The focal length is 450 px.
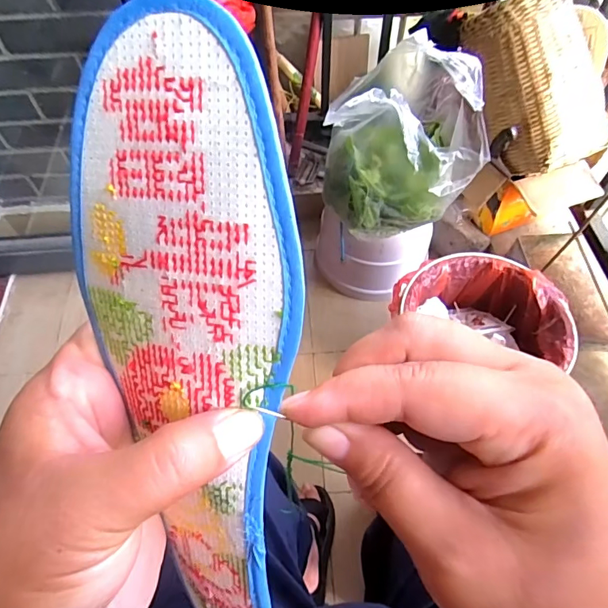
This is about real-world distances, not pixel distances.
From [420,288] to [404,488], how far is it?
71.6cm

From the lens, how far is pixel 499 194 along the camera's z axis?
0.997 metres

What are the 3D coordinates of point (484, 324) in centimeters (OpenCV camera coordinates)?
(34.7, 3.9, 87.0)

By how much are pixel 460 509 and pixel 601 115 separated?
3.414 ft

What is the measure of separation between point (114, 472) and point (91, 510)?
1.0 cm

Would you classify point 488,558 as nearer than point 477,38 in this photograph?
Yes

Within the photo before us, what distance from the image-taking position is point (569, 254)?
3.567 ft

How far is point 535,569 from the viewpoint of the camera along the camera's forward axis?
118 millimetres

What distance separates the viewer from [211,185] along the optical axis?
0.122 meters

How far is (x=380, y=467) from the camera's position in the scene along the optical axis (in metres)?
0.139

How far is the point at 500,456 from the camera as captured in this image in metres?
0.122

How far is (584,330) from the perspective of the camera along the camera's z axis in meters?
0.986

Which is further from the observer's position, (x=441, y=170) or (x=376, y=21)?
(x=376, y=21)

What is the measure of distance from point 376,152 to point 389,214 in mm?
126

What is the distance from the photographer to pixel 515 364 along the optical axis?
0.461 feet

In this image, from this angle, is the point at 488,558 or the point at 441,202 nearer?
the point at 488,558

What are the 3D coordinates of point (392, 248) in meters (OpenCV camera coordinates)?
(0.195, -0.122, 0.999)

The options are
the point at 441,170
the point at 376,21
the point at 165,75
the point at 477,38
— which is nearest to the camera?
the point at 165,75

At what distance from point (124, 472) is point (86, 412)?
43mm

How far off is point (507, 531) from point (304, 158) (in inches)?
48.17

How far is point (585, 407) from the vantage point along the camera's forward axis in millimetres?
121

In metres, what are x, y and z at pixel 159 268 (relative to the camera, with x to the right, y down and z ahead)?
(-0.043, -0.011, 0.135)

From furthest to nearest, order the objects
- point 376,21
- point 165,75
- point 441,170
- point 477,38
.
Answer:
point 376,21, point 477,38, point 441,170, point 165,75
